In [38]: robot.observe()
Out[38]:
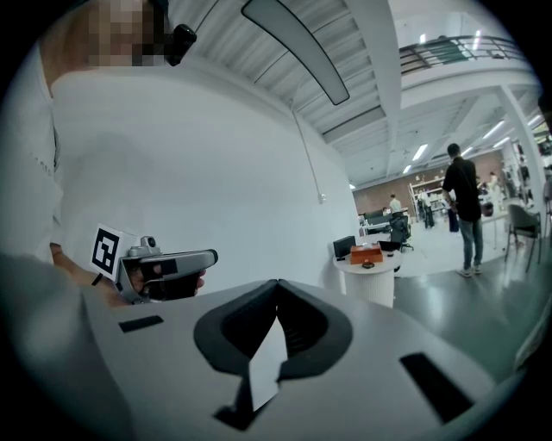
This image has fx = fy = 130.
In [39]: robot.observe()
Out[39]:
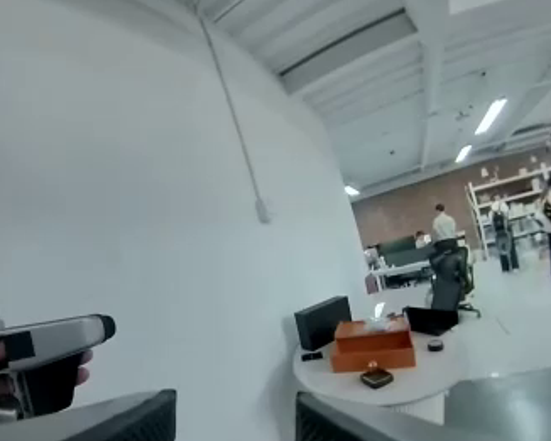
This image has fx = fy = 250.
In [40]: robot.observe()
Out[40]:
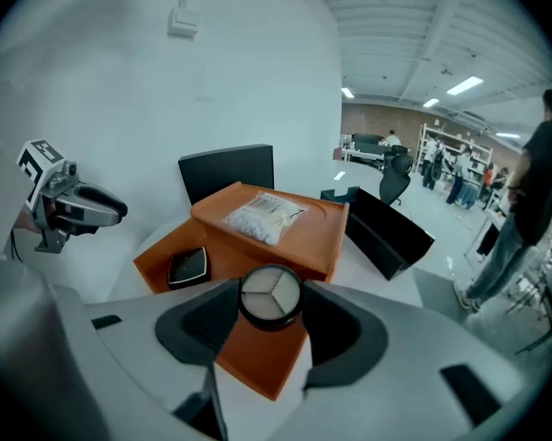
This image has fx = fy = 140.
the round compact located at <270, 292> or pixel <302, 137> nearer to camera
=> The round compact located at <270, 292>.
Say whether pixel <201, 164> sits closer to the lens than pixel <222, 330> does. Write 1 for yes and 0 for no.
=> 0
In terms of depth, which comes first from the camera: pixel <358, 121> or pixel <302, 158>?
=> Pixel <302, 158>.
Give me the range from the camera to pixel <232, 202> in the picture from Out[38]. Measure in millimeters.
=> 570 mm.
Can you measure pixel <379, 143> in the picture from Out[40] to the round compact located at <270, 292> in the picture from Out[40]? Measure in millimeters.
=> 4049 mm.
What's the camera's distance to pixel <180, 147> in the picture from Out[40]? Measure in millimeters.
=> 349 mm.
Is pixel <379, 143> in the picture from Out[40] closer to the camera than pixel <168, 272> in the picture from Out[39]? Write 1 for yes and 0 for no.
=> 0
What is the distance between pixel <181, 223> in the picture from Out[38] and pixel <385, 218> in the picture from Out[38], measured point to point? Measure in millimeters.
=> 4981 mm.
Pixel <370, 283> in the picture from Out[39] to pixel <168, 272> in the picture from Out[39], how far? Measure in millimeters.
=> 2567 mm.
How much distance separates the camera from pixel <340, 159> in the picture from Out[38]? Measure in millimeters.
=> 2703 mm.
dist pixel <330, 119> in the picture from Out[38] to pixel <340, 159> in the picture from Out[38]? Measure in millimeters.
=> 1264 mm.
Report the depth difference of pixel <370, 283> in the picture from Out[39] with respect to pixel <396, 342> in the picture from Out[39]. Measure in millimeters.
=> 1990 mm.
